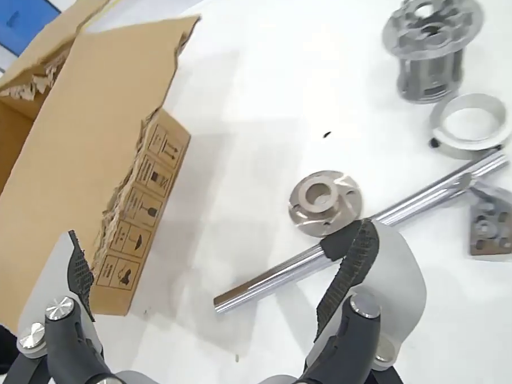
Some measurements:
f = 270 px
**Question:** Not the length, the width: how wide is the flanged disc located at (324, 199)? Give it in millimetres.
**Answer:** About 58 mm.

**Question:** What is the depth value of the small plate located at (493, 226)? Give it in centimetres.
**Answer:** About 15.2 cm.

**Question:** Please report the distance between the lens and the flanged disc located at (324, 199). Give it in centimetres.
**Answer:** About 21.3 cm.

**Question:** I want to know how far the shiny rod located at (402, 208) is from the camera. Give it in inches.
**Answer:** About 7.2 in.

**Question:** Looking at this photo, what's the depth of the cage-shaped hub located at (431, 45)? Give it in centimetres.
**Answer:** About 15.8 cm.

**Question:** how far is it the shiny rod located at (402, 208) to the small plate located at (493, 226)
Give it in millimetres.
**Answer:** About 51 mm.

